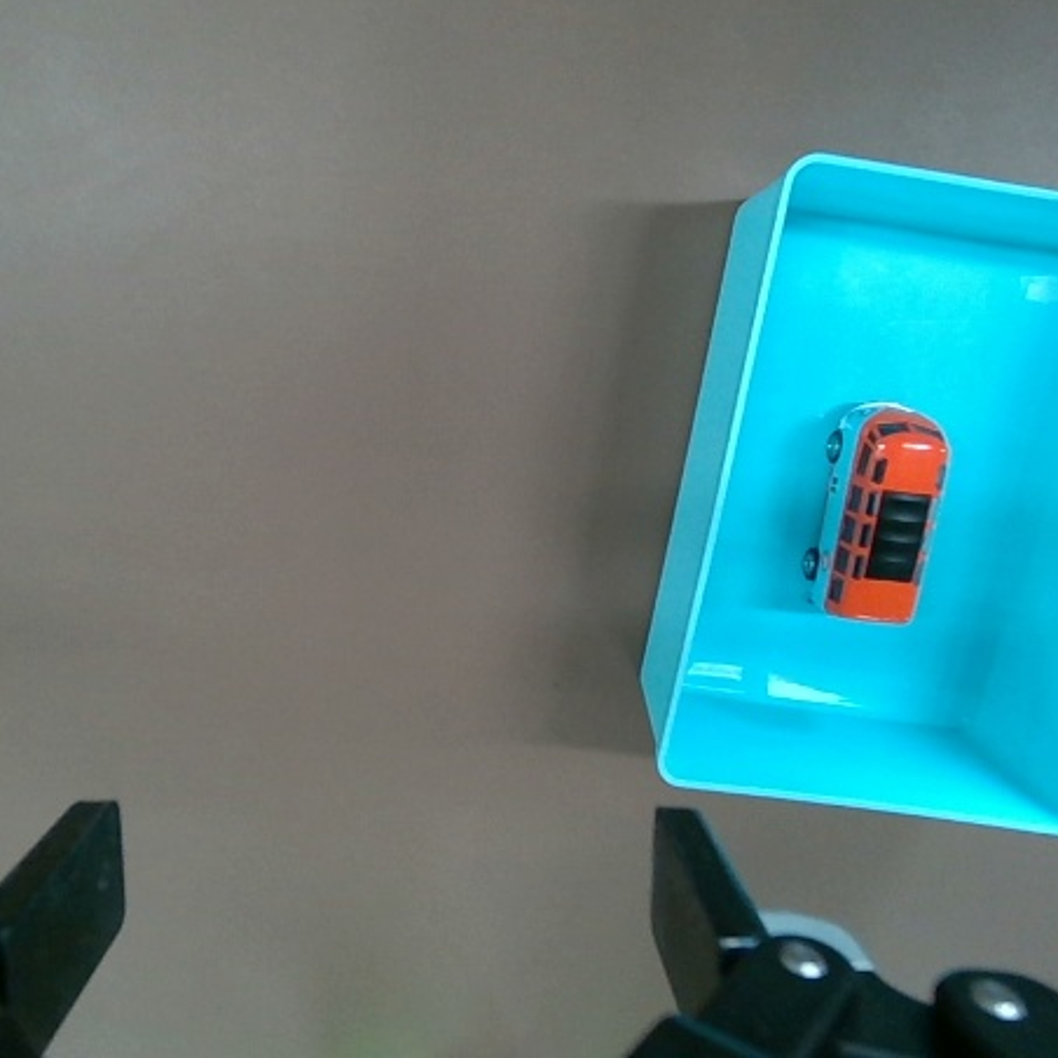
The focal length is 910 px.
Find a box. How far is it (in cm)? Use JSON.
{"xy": [701, 569], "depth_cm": 45.2}
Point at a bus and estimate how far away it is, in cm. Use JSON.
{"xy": [883, 516], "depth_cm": 49.6}
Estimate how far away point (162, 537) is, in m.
0.55
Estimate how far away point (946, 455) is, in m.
0.49
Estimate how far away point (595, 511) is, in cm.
54.6
